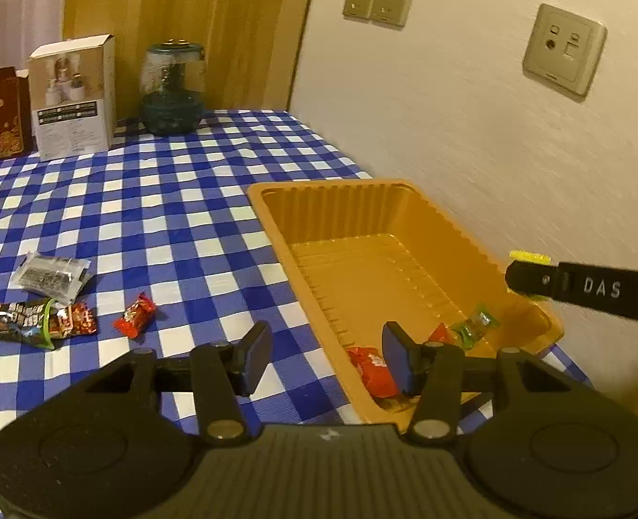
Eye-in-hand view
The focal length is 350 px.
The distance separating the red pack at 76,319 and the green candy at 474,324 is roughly 35.9 cm.
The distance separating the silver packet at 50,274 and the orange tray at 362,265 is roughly 32.4 cm.
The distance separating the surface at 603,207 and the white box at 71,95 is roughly 71.1 cm.
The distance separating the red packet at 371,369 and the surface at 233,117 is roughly 61.4 cm.
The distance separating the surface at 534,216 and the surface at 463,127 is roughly 14.6 cm.
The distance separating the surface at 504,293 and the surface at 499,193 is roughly 13.5 cm.
